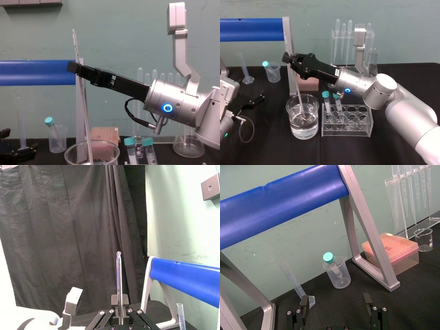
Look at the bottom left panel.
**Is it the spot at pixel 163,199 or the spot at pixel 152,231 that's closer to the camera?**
spot at pixel 163,199

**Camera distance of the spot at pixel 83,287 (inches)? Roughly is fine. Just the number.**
46

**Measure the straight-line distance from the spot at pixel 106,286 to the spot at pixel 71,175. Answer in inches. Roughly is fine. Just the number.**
39

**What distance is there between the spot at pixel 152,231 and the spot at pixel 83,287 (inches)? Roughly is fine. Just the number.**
32

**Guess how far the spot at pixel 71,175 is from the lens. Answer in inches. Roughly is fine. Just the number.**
45

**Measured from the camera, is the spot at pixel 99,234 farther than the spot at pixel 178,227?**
yes

